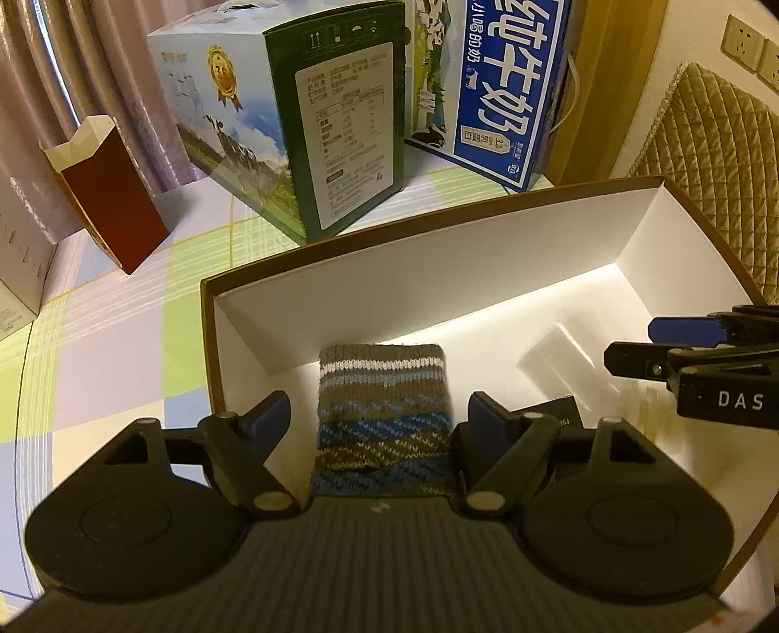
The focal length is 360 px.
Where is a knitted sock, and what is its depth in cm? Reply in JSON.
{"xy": [385, 404], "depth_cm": 22.4}
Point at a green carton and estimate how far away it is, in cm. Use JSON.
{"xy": [341, 136], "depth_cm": 26.0}
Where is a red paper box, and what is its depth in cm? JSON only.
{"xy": [110, 194], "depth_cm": 25.6}
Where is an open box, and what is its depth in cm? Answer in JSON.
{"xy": [437, 253], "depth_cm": 20.5}
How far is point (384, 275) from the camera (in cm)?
20.6
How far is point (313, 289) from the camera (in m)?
0.20
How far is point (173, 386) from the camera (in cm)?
25.7
